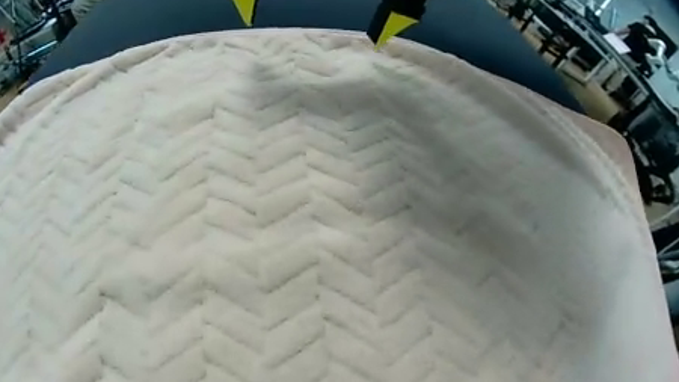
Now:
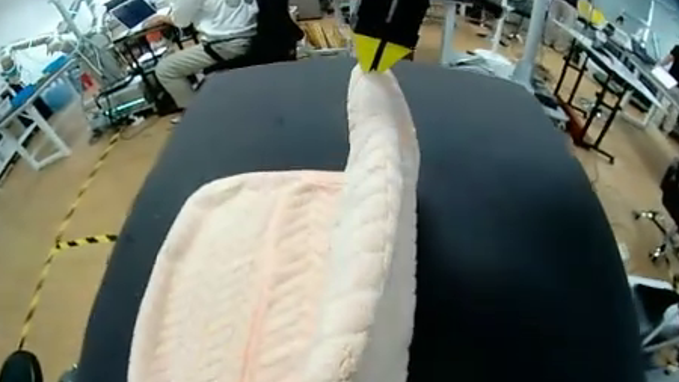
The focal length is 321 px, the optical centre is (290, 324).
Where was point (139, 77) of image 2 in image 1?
[53, 19]
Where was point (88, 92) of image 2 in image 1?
[0, 48]
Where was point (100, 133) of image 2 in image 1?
[8, 84]
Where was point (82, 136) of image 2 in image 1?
out of view
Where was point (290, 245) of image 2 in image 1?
[236, 59]
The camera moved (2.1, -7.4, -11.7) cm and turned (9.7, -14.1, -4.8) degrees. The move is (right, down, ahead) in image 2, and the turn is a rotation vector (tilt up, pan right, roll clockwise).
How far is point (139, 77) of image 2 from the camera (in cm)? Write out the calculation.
In image 1: (53, 19)
Lens distortion: too large to triangulate
Depth ~ 148.5 cm
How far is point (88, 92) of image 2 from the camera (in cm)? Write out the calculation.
In image 1: (0, 48)
Lens distortion: too large to triangulate
Depth ~ 223.2 cm
